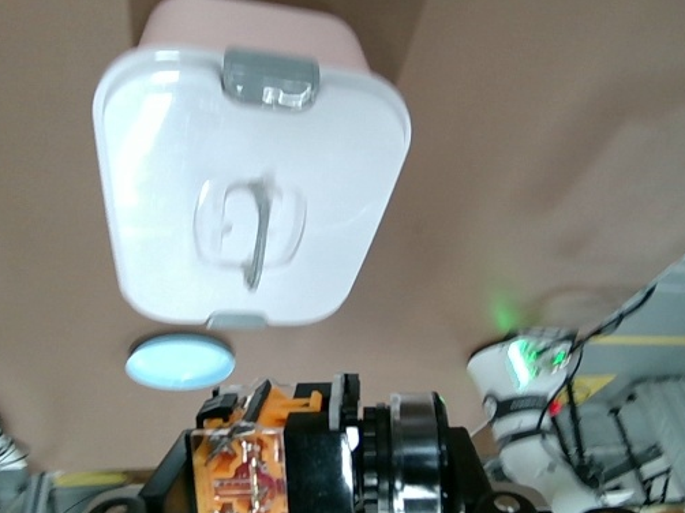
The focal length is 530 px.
Which of the spot at pixel (173, 134) and the spot at pixel (109, 366) is at the greater distance from the camera? the spot at pixel (109, 366)
The spot at pixel (258, 318) is how far from the camera, in centimeters? approx. 60.6 centimetres
For the log: distance between the box near (249, 172) and the spot at pixel (173, 134), in centimeters? approx. 6.6 centimetres
Kindly provide the distance between the spot at pixel (345, 49) and the spot at pixel (240, 389). In centimeters, please. approx. 36.0 centimetres
Distance, the spot at pixel (258, 318) to the spot at pixel (502, 405), in centimeters? approx. 63.0 centimetres
Is the box near (249, 172) less than 90 centimetres from the camera? (yes/no) yes
